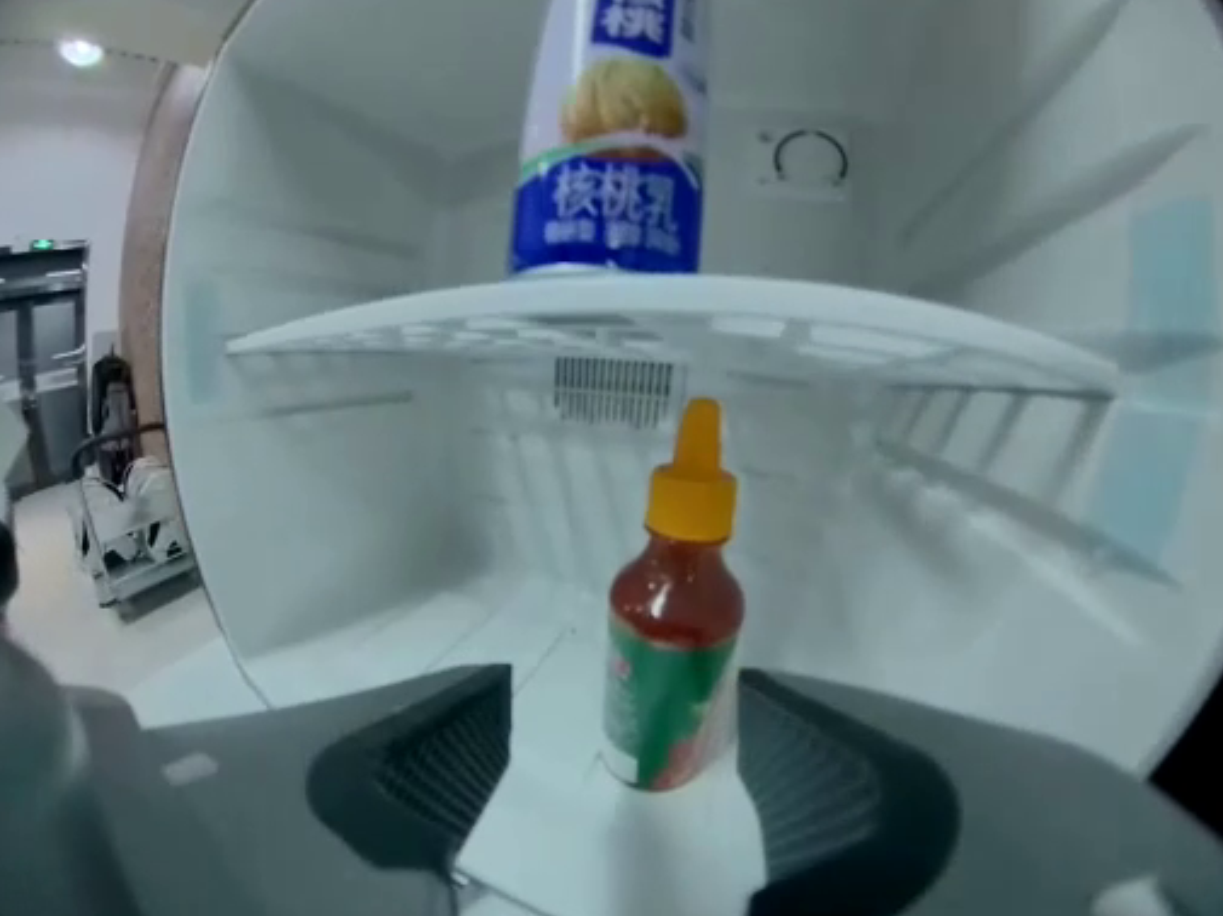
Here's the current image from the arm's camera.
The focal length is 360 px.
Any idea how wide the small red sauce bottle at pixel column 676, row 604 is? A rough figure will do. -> around 5 centimeters
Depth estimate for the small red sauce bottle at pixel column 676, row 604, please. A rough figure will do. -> around 13 centimeters
